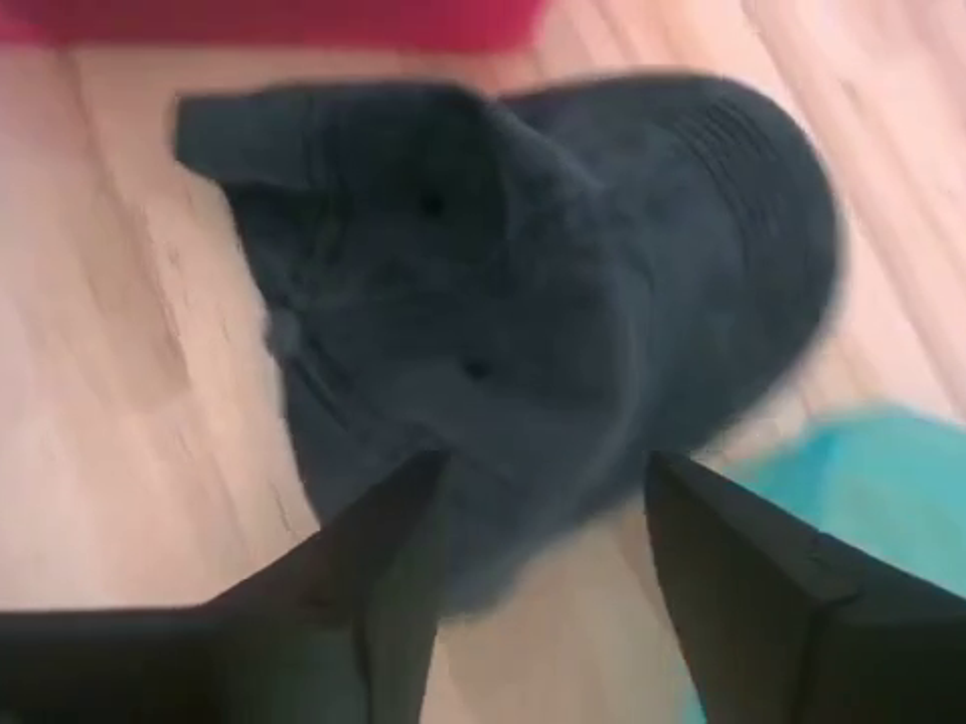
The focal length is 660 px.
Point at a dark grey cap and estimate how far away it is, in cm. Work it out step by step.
Pixel: (518, 302)
Opposite edges: (283, 370), (820, 164)
Apparent size = √((820 − 283)² + (370 − 164)²) = 575 px
Actual size ≈ 19.1 cm
Distance from the camera = focal length × actual size / apparent size = 660 × 19.1 / 575 = 21.9 cm
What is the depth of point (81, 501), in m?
0.215
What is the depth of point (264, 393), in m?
0.226
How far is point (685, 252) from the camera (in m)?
0.198
